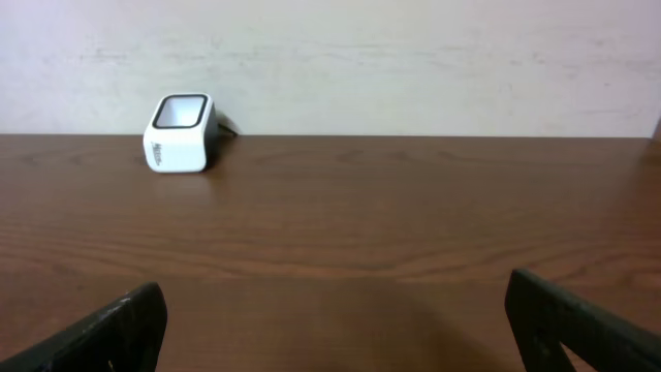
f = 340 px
Is the separation between the spot at (642, 151) and the camera under 50 in? Return a boolean.
True
Is it the case that the spot at (440, 44) lies farther from the camera than the spot at (84, 102)? Return a boolean.
False
Check whether the spot at (380, 334) lies at a greater depth than the spot at (448, 249). Return a boolean.
False
Please estimate how far the spot at (84, 102) lies from the spot at (327, 33). A rough figure will do.
18 in.
From where this photo was taken, how far away is the spot at (437, 136)? A rough figure will do.
23 in.
